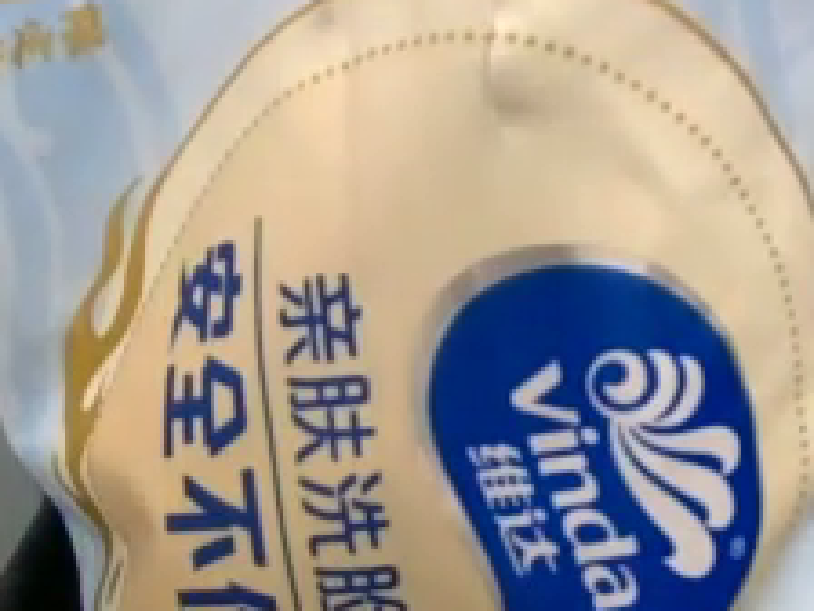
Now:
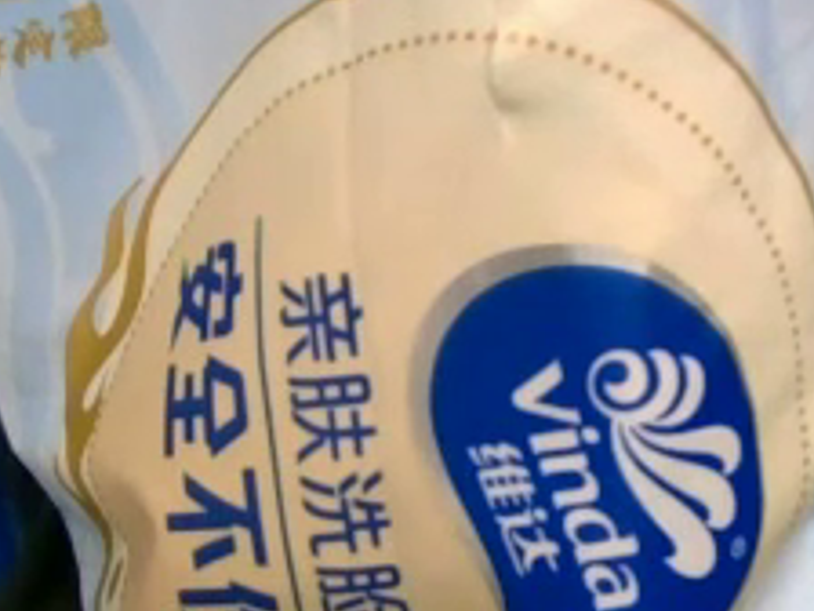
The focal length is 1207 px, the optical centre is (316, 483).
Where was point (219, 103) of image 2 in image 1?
moved
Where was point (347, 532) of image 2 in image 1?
moved
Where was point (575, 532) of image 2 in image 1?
moved
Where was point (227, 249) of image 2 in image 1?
moved
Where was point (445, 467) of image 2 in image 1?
moved
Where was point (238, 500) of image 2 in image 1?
moved
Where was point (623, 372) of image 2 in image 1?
moved
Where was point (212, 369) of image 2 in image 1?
moved
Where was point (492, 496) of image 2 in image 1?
moved
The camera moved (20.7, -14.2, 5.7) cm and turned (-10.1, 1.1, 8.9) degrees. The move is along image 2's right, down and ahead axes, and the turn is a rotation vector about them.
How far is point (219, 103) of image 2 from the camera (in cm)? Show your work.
Match in image 1: it moved, so can't triangulate
Estimated depth ≈ 7.9 cm
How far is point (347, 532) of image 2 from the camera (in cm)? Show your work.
Match in image 1: it moved, so can't triangulate
Estimated depth ≈ 8.0 cm
